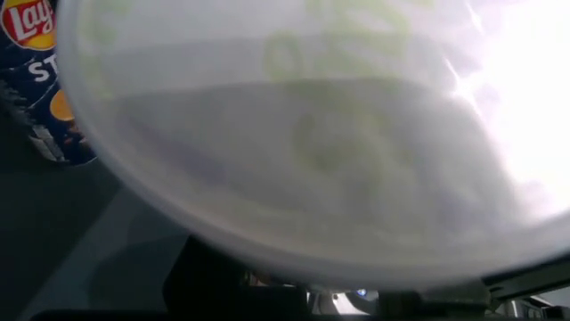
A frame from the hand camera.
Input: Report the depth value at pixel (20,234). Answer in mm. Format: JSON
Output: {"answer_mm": 252}
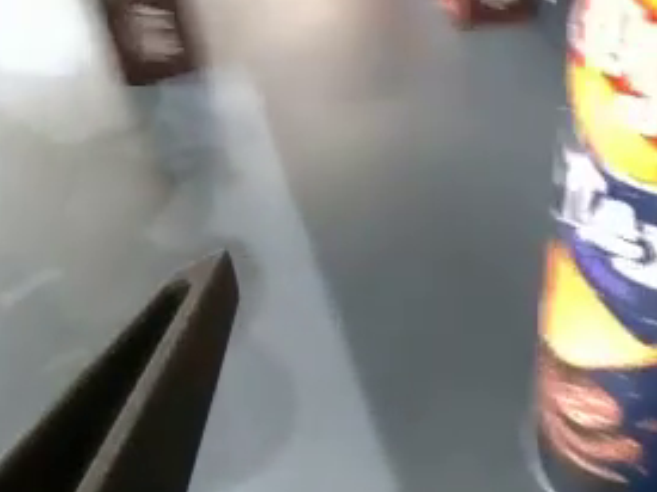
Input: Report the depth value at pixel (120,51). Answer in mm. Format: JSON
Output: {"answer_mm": 408}
